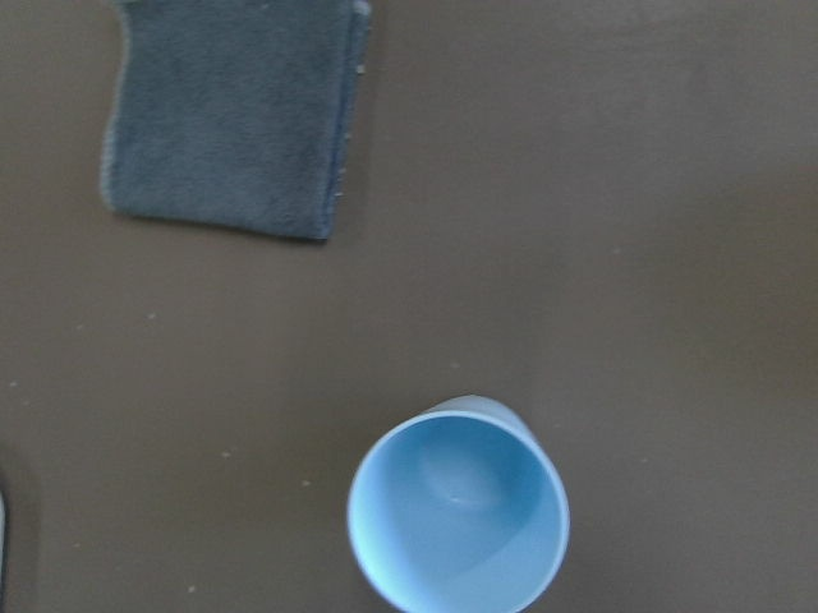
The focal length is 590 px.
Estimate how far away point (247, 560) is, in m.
0.31
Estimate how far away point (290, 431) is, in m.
0.30
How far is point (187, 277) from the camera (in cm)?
31.1
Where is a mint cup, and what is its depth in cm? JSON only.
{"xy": [458, 507], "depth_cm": 28.4}
